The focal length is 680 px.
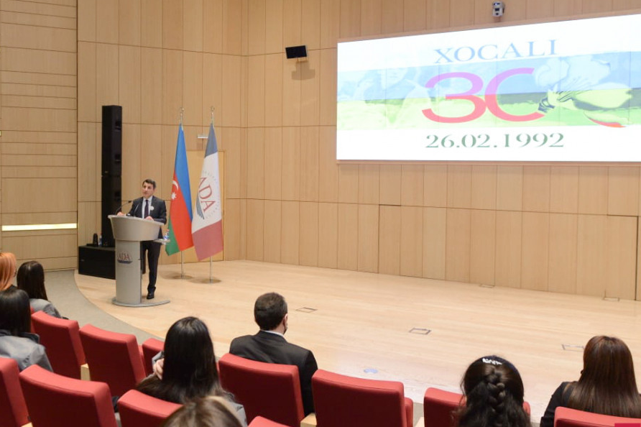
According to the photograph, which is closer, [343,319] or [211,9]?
[343,319]

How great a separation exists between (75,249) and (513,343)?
20.2ft

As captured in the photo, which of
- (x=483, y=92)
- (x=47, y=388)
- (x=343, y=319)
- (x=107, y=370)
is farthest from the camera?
(x=483, y=92)

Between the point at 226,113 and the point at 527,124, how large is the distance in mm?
4435

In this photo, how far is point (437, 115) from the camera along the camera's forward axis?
8.87 m

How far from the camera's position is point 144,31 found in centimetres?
962

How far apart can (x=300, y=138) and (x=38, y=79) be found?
3730 mm

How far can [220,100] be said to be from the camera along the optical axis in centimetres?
1026

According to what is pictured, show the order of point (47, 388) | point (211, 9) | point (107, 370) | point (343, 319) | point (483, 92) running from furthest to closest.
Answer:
point (211, 9) → point (483, 92) → point (343, 319) → point (107, 370) → point (47, 388)

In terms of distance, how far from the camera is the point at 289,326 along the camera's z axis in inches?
254

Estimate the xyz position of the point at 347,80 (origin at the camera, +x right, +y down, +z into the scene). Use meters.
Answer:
(0.38, -1.86, 9.56)

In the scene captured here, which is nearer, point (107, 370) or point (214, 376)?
point (214, 376)

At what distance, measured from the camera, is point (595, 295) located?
8089mm

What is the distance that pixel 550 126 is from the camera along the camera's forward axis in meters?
8.17

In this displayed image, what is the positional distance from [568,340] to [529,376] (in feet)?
4.03

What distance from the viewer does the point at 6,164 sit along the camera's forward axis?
29.1 feet

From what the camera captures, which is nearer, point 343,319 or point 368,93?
point 343,319

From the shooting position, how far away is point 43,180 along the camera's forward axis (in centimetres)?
912

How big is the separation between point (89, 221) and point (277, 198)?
2.77 m

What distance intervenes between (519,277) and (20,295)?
21.9ft

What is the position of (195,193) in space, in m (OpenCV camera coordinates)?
(-1.90, -0.31, 10.27)

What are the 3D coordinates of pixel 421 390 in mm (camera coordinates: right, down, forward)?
(686, 1207, 4715)

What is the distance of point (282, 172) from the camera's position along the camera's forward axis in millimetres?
10263
